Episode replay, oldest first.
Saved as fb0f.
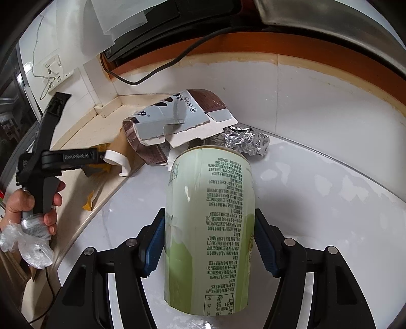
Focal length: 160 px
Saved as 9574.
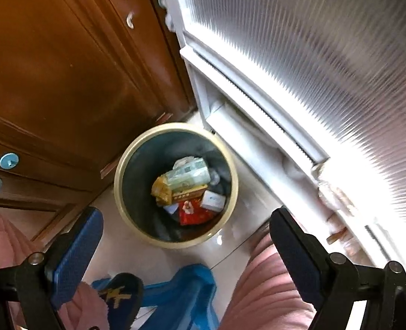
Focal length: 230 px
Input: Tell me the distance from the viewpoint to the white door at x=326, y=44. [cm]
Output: It's about 12.4 cm away.
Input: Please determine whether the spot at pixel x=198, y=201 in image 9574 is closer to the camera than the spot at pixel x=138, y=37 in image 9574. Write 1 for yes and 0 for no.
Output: 0
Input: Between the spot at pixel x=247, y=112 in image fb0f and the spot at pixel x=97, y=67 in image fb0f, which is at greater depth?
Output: The spot at pixel x=97, y=67 in image fb0f, by depth.
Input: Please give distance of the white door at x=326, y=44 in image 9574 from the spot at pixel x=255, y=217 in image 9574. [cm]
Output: It's about 54.4 cm.
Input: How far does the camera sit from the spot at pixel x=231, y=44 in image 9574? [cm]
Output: Looks like 21.8 cm.
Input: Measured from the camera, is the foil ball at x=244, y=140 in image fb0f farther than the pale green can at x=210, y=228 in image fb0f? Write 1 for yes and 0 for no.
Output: 1
